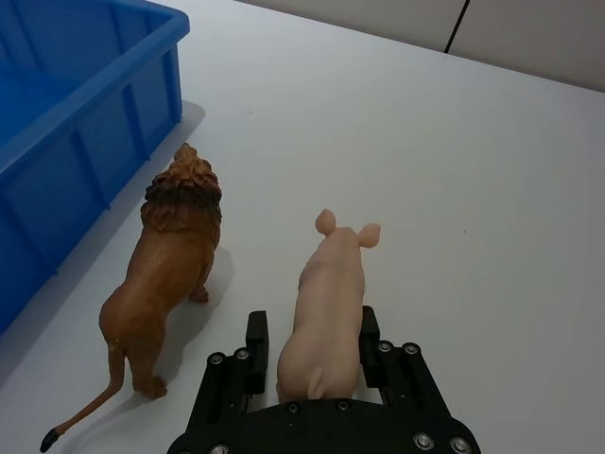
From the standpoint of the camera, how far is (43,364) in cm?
16.0

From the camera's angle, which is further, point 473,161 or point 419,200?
point 473,161

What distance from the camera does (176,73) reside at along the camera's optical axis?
0.25m

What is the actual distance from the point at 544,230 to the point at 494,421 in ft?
0.51

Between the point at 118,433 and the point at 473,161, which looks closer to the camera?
the point at 118,433

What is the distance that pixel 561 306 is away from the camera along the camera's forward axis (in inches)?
8.67

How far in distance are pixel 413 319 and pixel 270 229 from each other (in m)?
0.10

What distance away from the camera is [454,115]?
34.8cm

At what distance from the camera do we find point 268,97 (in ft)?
1.06

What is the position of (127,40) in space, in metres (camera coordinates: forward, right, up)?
(0.254, -0.120, 0.129)

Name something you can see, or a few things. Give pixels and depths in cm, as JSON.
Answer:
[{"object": "pale pink toy pig", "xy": [331, 294], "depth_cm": 15.2}]

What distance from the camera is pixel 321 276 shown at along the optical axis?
15.6 cm

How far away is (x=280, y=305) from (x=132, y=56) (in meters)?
0.15

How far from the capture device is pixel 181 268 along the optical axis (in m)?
0.15

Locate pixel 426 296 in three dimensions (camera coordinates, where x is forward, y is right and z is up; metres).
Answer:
(0.212, 0.072, -0.040)

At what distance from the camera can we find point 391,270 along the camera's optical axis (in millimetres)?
222

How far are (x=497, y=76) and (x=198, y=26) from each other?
332mm

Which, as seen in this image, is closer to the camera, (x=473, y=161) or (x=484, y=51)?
(x=473, y=161)
